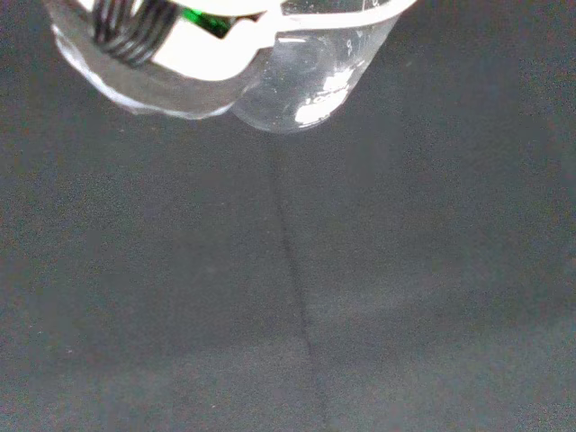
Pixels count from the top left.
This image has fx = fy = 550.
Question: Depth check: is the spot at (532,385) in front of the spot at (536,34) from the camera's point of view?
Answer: yes

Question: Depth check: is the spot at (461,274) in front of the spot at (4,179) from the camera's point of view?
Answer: no

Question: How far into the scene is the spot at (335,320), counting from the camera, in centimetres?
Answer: 33.9

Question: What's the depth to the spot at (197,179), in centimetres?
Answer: 34.0

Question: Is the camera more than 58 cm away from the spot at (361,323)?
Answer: no

